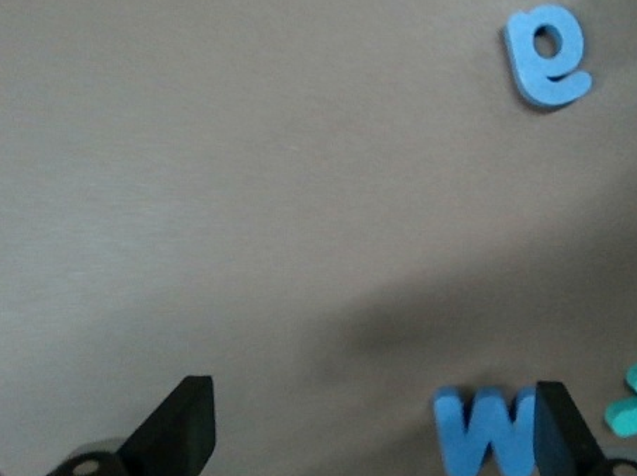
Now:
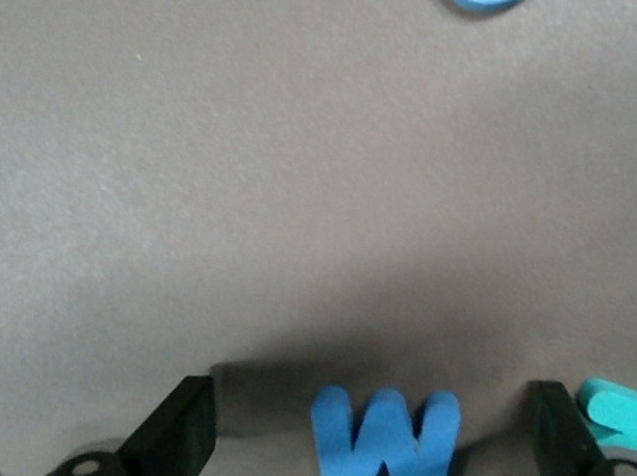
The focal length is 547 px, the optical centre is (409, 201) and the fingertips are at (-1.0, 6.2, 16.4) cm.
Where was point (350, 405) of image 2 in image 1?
[461, 400]
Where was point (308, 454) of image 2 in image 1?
[431, 439]
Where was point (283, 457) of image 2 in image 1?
[411, 441]
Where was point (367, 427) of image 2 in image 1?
[474, 416]
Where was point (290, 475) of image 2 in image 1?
[418, 455]
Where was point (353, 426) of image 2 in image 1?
[464, 416]
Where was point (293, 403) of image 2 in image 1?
[416, 400]
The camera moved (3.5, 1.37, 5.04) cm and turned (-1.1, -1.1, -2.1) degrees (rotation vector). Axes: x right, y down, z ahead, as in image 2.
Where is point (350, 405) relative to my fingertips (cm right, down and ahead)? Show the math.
In image 1: (461, 400)
Lens distortion: small
Without the rotation = (461, 400) rotated by (1.1, 1.1, 2.1) degrees = (464, 391)
Parallax in x = 464 - 350 = 114 px
Pixels from centre = 464 - 409 = 55 px
Depth = (focal length * move right - pixels from centre * move ahead) / parallax = (547 * 3.5 - 55 * 5.04) / 114 = (1914.5 - 277.2) / 114 = 1637.3 / 114 = 14.4 cm
Right of the camera = (x - centre x) * depth / focal length = (350 - 409) * 14.4 / 547 = -1.6 cm
Down from the camera = (y - centre y) * depth / focal length = (405 - 201) * 14.4 / 547 = 5.4 cm
From the fingertips = (right, down, depth) - fingertips = (-1.6, 5.4, 14.4) - (-1.0, 6.2, 16.4) = (-0.6, -0.8, -2.0) cm
Between the fingers? maybe
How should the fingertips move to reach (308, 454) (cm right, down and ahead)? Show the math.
In image 1: (431, 439)
Lens distortion: small
Without the rotation = (431, 439) rotated by (1.1, 1.1, 2.1) degrees = (433, 428)
Parallax in x = 433 - 308 = 125 px
Pixels from centre = 433 - 409 = 24 px
Depth = (focal length * move right - pixels from centre * move ahead) / parallax = (547 * 3.5 - 24 * 5.04) / 125 = (1914.5 - 120.96) / 125 = 1793.54 / 125 = 14.3 cm
Right of the camera = (x - centre x) * depth / focal length = (308 - 409) * 14.3 / 547 = -2.6 cm
Down from the camera = (y - centre y) * depth / focal length = (454 - 201) * 14.3 / 547 = 6.6 cm
From the fingertips = (right, down, depth) - fingertips = (-2.6, 6.6, 14.3) - (-1.0, 6.2, 16.4) = (-1.6, 0.4, -2.1) cm
Between the fingers? yes
